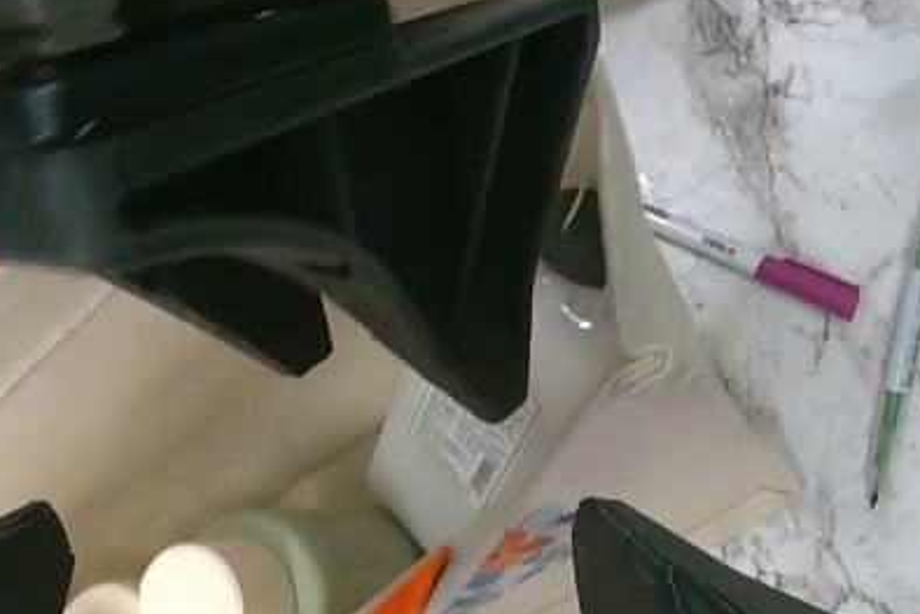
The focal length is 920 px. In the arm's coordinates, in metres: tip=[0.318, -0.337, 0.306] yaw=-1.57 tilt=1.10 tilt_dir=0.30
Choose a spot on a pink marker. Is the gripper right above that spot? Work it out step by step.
Pink marker: at (813, 285)
Spot straight below the gripper: (444, 526)
Error right in the picture ≈ 0.063 m
Error up in the picture ≈ 0.098 m
Picture right, in the arm's axes = (cos(yaw), sin(yaw)) = (cos(-1.57), sin(-1.57)) = (0.001, -1.000)
Picture up, in the arm's axes = (-sin(yaw), cos(yaw)) = (1.000, 0.001)
Move = error right × picture right + error up × picture up = 0.063 × (0.001, -1.000) + 0.098 × (1.000, 0.001) = (0.098, -0.063) m
Goal = tip + move = (0.318, -0.337) + (0.098, -0.063) = (0.416, -0.400) m
Length of the move = √(0.098² + (-0.063)²) = 0.117 m
Lined up (within 0.02 m)? 0.117 ≥ 0.02, so no
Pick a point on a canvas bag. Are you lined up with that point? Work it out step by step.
Canvas bag: at (66, 395)
Spot straight below the gripper: (444, 526)
Error right in the picture ≈ -0.141 m
Error up in the picture ≈ 0.043 m
Picture right, in the arm's axes = (cos(yaw), sin(yaw)) = (cos(-1.57), sin(-1.57)) = (0.001, -1.000)
Picture up, in the arm's axes = (-sin(yaw), cos(yaw)) = (1.000, 0.001)
Move = error right × picture right + error up × picture up = -0.141 × (0.001, -1.000) + 0.043 × (1.000, 0.001) = (0.043, 0.141) m
Goal = tip + move = (0.318, -0.337) + (0.043, 0.141) = (0.361, -0.196) m
Length of the move = √(0.043² + 0.141²) = 0.147 m
Lined up (within 0.02 m)? 0.147 ≥ 0.02, so no
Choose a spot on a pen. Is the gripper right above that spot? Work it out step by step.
Pen: at (907, 337)
Spot straight below the gripper: (444, 526)
Error right in the picture ≈ 0.094 m
Error up in the picture ≈ 0.074 m
Picture right, in the arm's axes = (cos(yaw), sin(yaw)) = (cos(-1.57), sin(-1.57)) = (0.001, -1.000)
Picture up, in the arm's axes = (-sin(yaw), cos(yaw)) = (1.000, 0.001)
Move = error right × picture right + error up × picture up = 0.094 × (0.001, -1.000) + 0.074 × (1.000, 0.001) = (0.074, -0.094) m
Goal = tip + move = (0.318, -0.337) + (0.074, -0.094) = (0.392, -0.431) m
Length of the move = √(0.074² + (-0.094)²) = 0.120 m
Lined up (within 0.02 m)? 0.120 ≥ 0.02, so no
